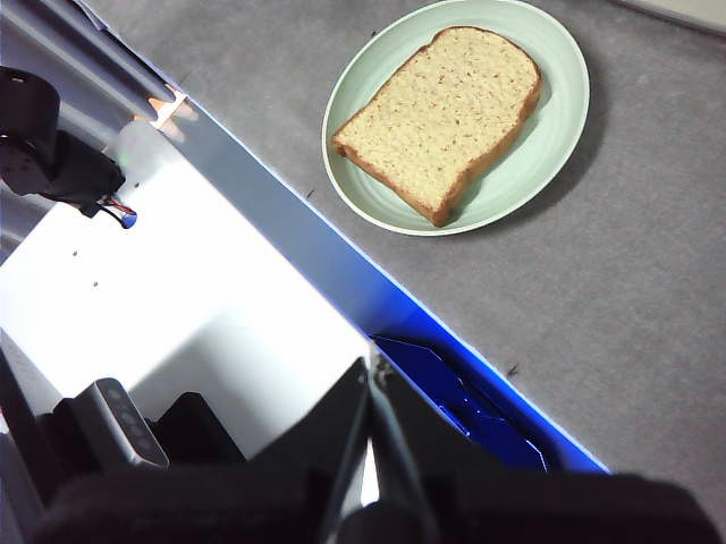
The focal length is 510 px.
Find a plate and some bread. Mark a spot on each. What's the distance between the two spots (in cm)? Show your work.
Plate: pixel (548, 138), depth ≈ 36.6 cm
Bread: pixel (452, 108), depth ≈ 37.8 cm
Gap across the image ≈ 7.2 cm
Depth gap = 37.8 - 36.6 = 1.2 cm
Total distance = √(gap across the image² + depth gap²) = √(7.2² + 1.2²) = 7.3 cm
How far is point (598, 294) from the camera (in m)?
0.325
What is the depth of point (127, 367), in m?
0.448
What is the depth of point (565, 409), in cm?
31.4
